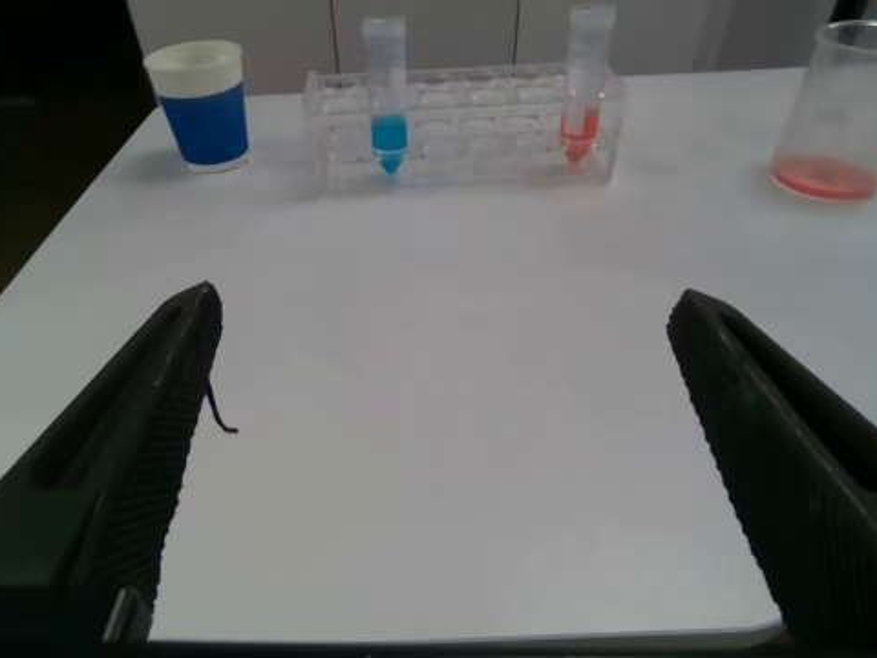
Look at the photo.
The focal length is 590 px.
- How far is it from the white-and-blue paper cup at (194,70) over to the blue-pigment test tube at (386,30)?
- Straight line: 0.153 m.
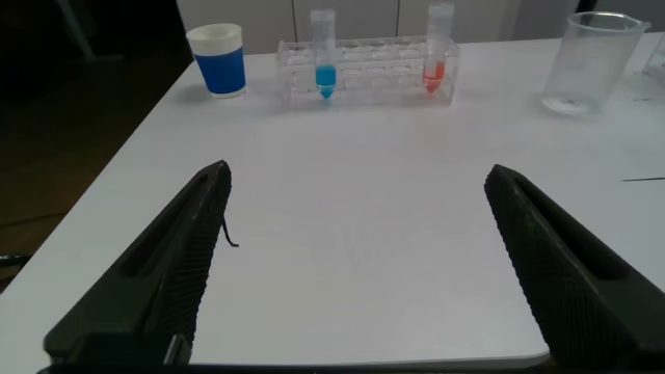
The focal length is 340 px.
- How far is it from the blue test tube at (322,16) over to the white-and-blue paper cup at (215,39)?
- Straight line: 0.150 m.
